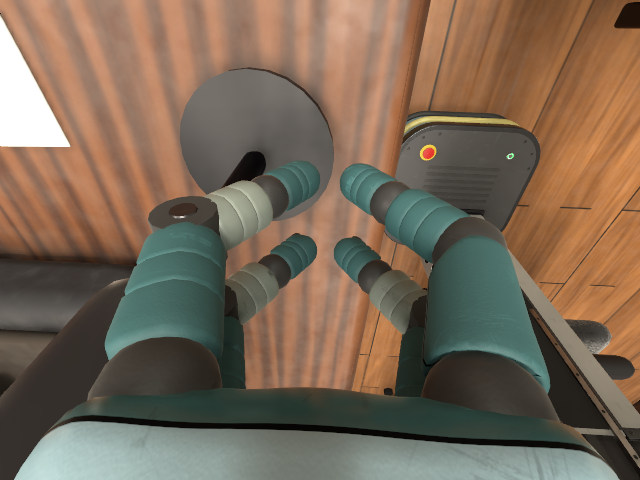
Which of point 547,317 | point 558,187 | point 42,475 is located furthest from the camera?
point 558,187

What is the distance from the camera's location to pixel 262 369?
0.65m

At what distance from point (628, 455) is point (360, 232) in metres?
0.50

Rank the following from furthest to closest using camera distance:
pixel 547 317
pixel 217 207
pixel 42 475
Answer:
pixel 547 317 → pixel 217 207 → pixel 42 475

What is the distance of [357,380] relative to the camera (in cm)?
214.4

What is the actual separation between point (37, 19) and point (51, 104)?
82 mm

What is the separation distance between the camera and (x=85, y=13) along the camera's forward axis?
26.9 centimetres

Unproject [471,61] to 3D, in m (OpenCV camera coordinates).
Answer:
(0.487, -0.573, 0.903)

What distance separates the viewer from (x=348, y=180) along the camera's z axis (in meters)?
0.11

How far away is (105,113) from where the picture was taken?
32.4 cm

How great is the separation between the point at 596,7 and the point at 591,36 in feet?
0.24

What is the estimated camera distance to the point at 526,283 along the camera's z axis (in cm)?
68.4

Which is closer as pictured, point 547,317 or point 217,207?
point 217,207

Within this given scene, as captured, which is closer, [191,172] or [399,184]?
[399,184]

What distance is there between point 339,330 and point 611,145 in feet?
4.15

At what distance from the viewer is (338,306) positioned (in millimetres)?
508

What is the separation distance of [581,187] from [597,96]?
1.172 ft

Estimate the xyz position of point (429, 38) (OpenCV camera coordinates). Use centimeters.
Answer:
(34.0, -62.5, 87.2)

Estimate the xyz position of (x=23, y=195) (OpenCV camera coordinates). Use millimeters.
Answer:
(-416, -62, 394)

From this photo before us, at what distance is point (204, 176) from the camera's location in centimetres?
34.6

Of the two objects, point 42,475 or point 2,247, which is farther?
point 2,247

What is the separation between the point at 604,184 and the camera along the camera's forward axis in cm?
113.2

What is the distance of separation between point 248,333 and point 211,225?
54.2 centimetres
